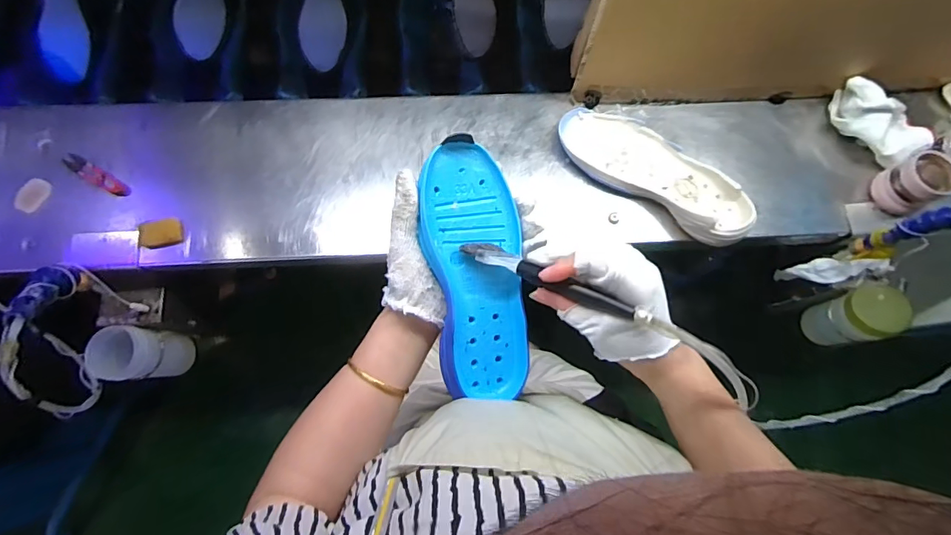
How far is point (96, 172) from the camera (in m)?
0.633
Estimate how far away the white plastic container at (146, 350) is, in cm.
69.1
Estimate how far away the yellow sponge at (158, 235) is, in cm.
61.9
